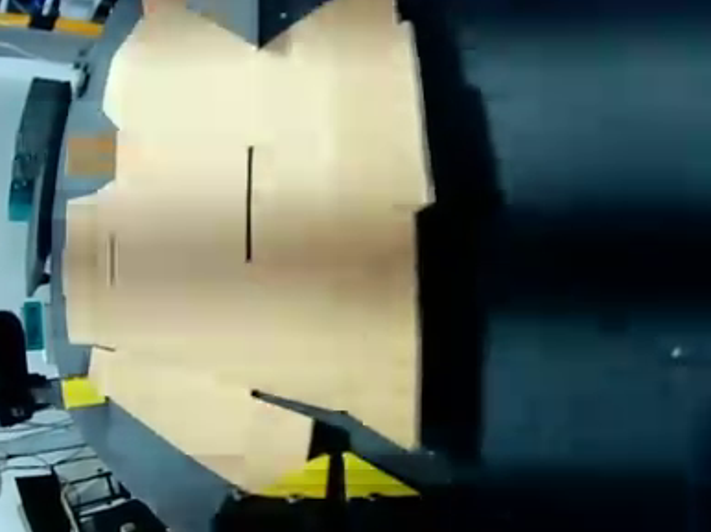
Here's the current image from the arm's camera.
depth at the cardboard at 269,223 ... 0.121 m.
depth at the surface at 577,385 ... 0.068 m.
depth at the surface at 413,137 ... 0.090 m.
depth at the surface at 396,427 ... 0.088 m.
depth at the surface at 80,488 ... 1.587 m.
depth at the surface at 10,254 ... 1.970 m.
